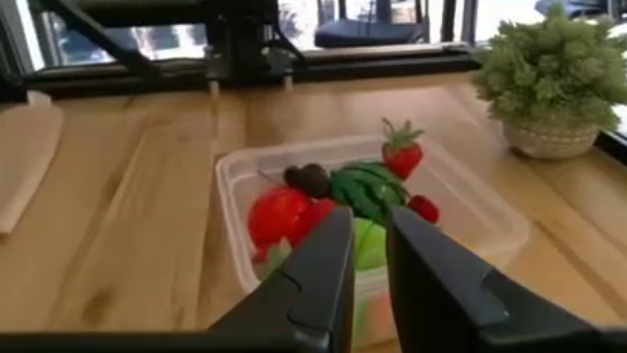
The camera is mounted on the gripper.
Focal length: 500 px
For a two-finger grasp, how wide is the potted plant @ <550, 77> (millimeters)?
Close to 143 mm.

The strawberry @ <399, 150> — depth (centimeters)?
Looks like 40.3 cm.

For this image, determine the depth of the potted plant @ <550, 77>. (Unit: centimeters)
That's 47.7 cm.

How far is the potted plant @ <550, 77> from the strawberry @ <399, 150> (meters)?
That's roughly 0.187 m.

